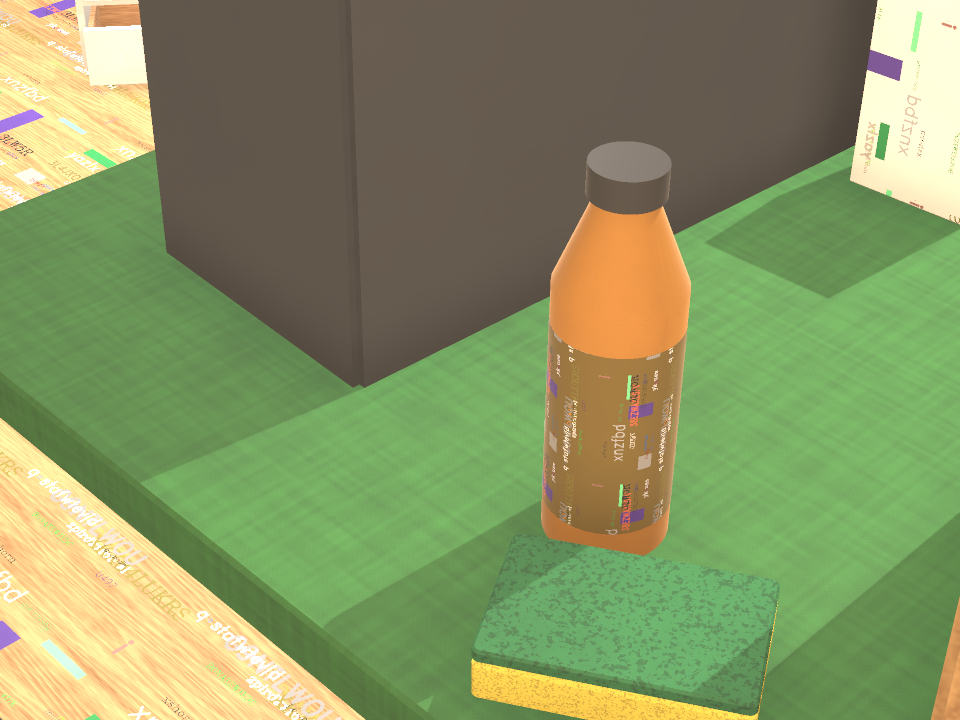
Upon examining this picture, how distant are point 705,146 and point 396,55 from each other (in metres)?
0.229

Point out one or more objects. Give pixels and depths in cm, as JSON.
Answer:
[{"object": "bottle", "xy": [615, 359], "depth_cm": 62.7}]

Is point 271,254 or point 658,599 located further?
point 271,254

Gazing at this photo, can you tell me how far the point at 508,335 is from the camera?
0.813 metres

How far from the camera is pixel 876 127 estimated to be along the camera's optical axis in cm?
90.9

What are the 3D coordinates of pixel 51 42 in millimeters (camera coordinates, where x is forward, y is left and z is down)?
(2794, 697, -516)

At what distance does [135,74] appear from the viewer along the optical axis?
2.638m

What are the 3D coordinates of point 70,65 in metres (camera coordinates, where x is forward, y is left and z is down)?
(2.726, 0.650, -0.467)

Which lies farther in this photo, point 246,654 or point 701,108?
point 246,654

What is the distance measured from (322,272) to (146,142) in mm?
1833

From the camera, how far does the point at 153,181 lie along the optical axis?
929mm

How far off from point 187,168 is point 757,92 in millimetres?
293

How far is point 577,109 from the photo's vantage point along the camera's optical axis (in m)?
0.792

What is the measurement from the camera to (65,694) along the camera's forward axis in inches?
64.18

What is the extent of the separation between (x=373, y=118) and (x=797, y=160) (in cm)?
31.7

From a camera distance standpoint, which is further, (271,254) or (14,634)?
(14,634)

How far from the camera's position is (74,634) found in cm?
169.5

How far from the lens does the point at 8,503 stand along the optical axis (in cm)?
185.6
